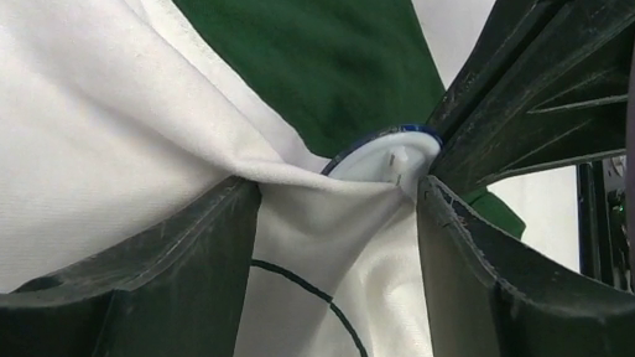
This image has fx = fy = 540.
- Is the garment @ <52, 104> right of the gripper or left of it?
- Left.
